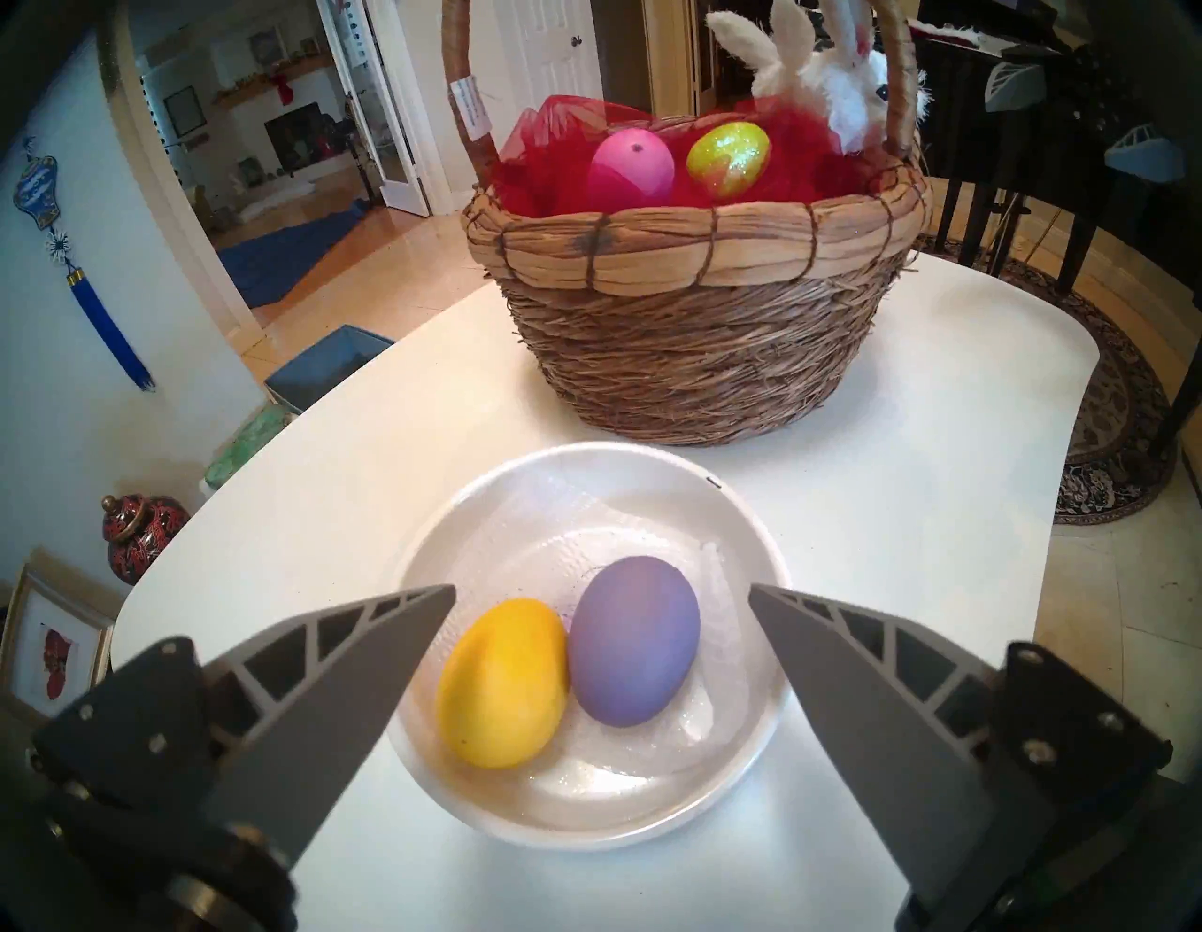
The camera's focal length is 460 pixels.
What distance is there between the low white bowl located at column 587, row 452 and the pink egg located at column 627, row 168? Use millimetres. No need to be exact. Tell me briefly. roughly 126 mm
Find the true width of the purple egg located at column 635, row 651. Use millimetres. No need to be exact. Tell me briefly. Around 39 mm across.
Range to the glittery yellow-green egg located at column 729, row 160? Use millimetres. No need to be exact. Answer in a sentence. It's roughly 200 mm from the lens.
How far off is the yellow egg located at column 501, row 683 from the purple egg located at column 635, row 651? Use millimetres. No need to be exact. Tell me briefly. Straight line: 41 mm.
